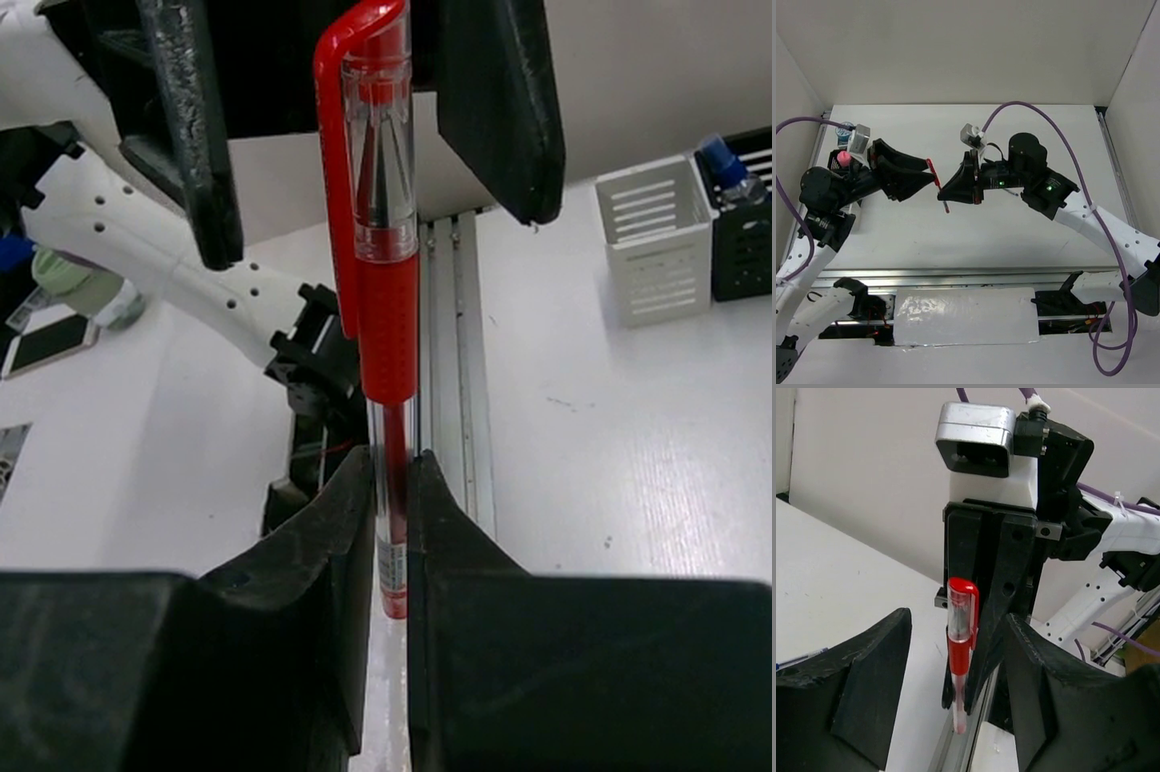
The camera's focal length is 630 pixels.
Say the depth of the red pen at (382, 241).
9 cm.
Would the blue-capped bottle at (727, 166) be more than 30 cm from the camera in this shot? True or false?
True.
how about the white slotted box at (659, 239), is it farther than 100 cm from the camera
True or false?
False.
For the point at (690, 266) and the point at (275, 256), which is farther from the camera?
The point at (275, 256).
